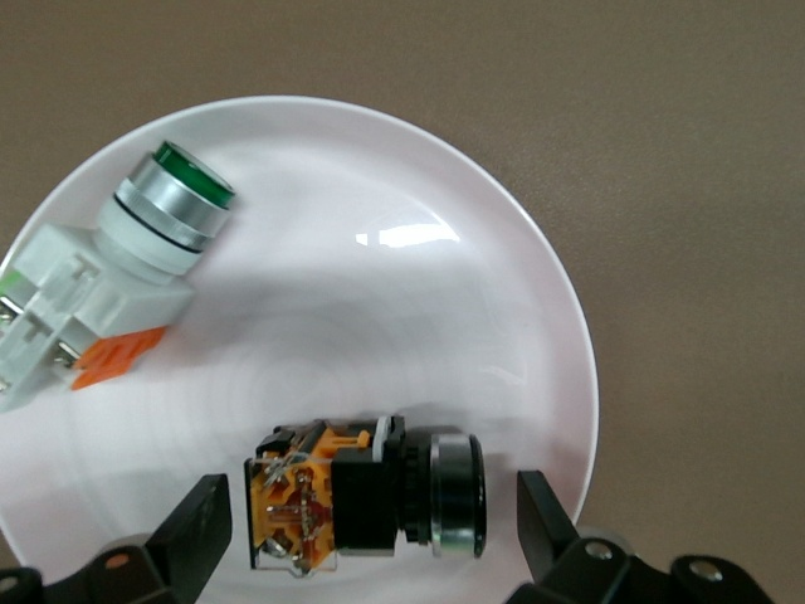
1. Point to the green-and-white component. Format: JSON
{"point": [106, 303]}
